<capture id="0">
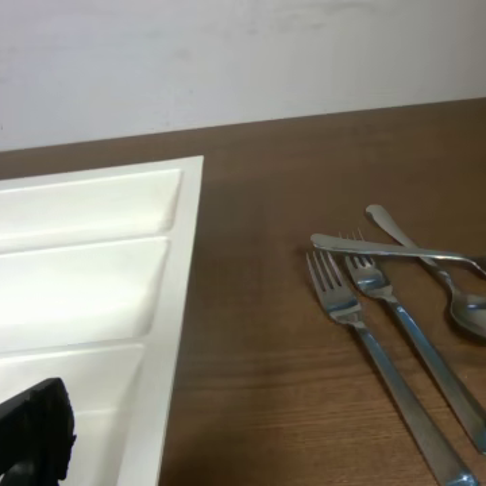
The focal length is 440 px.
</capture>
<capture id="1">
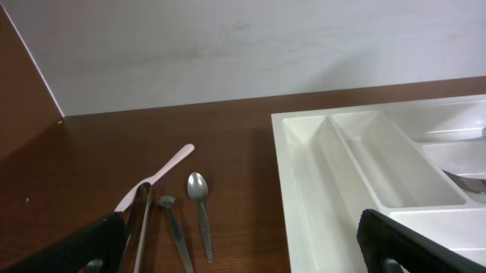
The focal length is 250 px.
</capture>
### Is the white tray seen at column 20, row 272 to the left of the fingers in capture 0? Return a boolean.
True

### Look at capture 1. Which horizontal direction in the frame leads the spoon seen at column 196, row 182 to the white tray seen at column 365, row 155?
Right.

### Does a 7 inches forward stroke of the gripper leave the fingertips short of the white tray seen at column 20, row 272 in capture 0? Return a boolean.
True

